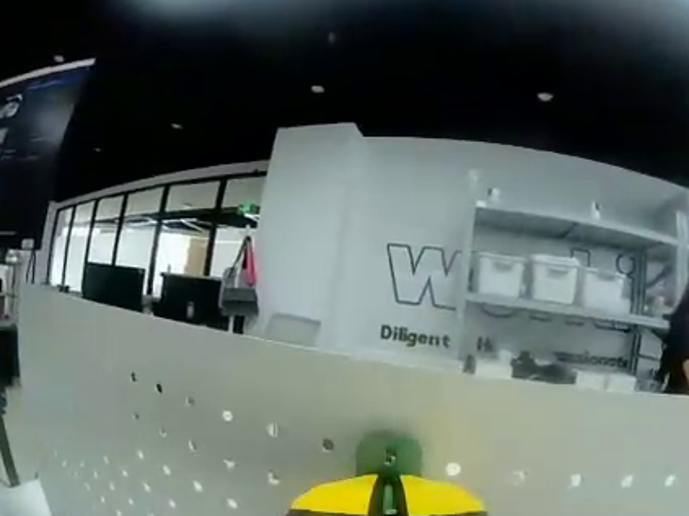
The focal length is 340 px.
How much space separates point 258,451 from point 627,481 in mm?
164

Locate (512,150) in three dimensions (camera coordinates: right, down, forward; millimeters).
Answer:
(1322, -926, 2479)

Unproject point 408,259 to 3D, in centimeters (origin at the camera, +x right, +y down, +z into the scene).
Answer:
(48.6, 0.9, 261.7)

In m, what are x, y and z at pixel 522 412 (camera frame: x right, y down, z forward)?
(0.064, 0.054, 0.103)

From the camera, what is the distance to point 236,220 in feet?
12.295

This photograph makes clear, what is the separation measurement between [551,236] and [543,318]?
61.0 cm

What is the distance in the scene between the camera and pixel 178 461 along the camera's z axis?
15.1cm

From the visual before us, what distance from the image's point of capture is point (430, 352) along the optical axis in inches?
96.71

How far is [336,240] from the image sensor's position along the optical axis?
2695 mm

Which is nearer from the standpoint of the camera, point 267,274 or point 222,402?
point 222,402

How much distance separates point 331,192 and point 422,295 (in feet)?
3.608

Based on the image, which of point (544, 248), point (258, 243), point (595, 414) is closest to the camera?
point (595, 414)

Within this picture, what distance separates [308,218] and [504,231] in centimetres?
151.4

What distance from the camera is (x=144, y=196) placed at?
429.2cm

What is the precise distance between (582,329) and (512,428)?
266.4 centimetres

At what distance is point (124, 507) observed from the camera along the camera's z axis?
0.169 meters

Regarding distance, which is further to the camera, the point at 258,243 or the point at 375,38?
the point at 258,243

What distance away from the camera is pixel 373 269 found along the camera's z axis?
2680 millimetres

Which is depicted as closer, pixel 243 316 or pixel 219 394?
pixel 219 394

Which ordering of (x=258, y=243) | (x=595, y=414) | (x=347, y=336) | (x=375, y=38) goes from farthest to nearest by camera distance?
(x=258, y=243)
(x=347, y=336)
(x=375, y=38)
(x=595, y=414)

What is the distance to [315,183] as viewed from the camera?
111.76 inches

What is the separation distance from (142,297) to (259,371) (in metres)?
2.800

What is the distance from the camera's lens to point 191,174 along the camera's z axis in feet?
13.120
